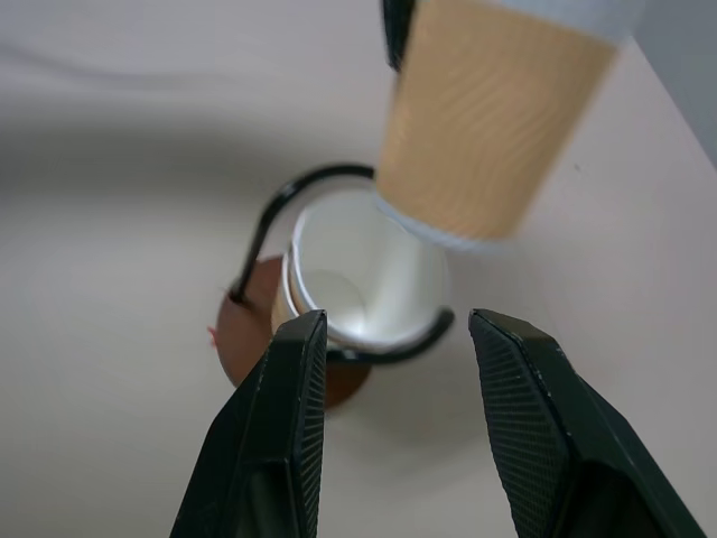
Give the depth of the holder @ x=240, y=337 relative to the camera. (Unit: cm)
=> 26.9 cm.
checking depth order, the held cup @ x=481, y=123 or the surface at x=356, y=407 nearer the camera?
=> The held cup @ x=481, y=123.
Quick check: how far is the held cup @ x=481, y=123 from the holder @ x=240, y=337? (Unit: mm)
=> 196 mm.
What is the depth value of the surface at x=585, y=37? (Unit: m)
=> 0.113 m.
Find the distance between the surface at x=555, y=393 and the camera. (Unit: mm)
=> 67 mm.
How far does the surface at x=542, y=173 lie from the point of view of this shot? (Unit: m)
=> 0.140 m.
